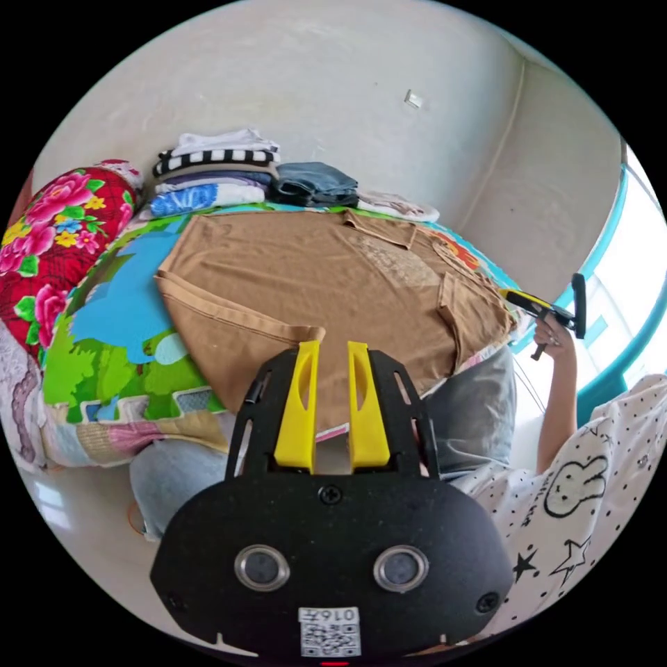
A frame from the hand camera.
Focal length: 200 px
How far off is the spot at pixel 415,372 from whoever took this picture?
By my estimate, the spot at pixel 415,372 is 12.7 inches from the camera.

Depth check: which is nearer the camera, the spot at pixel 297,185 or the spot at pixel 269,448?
Out of the spot at pixel 297,185 and the spot at pixel 269,448, closest to the camera is the spot at pixel 269,448.

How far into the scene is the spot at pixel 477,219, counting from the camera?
From the lens, the spot at pixel 477,219 is about 57.9 inches away.

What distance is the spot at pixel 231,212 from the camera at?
The z-distance from the camera to the spot at pixel 231,212 is 20.6 inches.

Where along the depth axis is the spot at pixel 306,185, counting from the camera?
Looking through the camera, the spot at pixel 306,185 is about 23.7 inches away.

